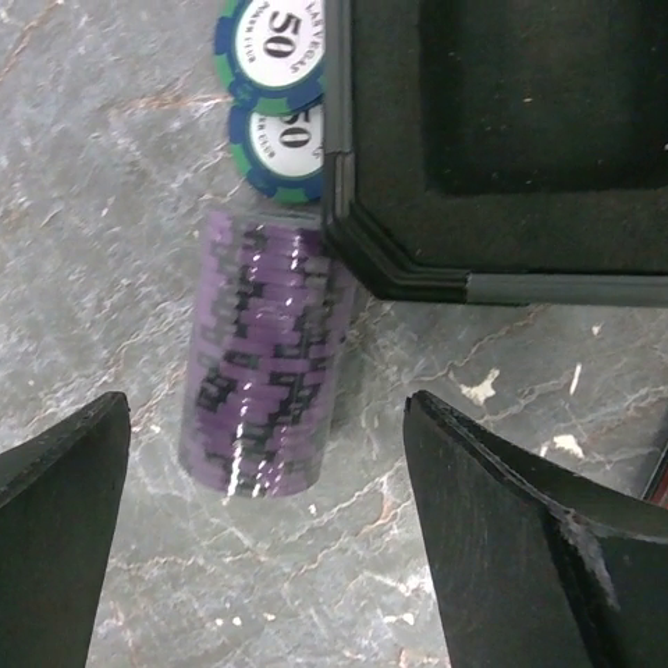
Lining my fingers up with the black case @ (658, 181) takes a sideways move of 6 cm right.
